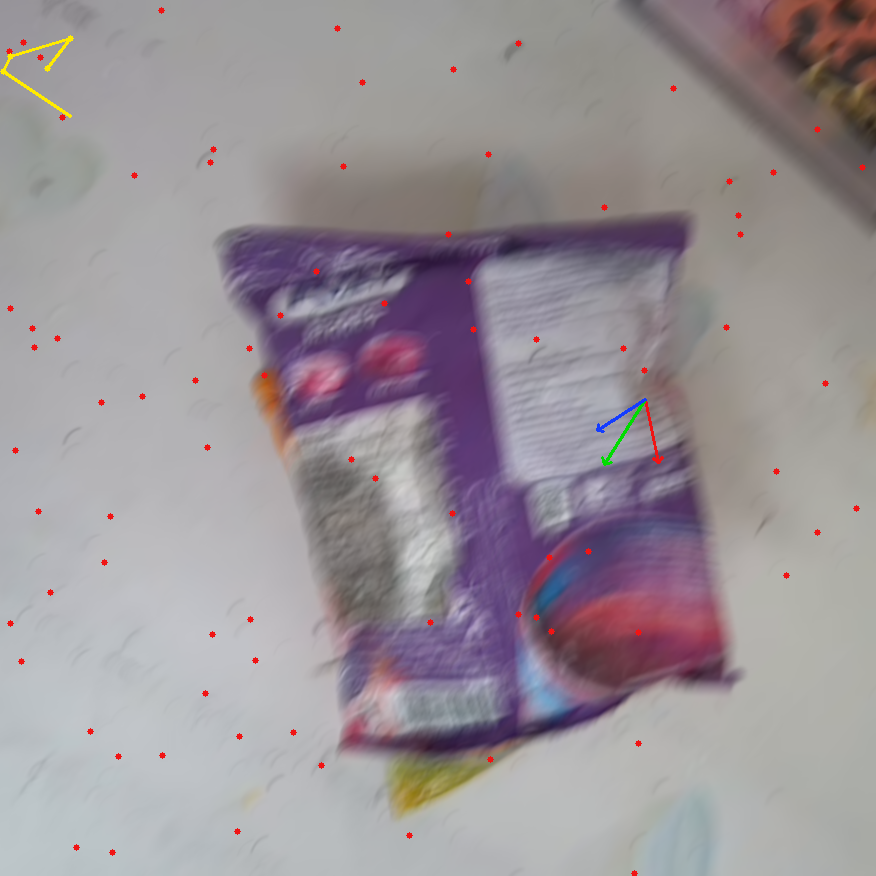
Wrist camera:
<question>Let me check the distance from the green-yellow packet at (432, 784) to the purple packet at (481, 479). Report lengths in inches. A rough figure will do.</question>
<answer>5</answer>
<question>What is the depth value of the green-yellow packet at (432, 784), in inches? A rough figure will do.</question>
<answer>11</answer>
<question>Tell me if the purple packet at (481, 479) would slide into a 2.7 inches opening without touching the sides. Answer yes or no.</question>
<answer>no</answer>
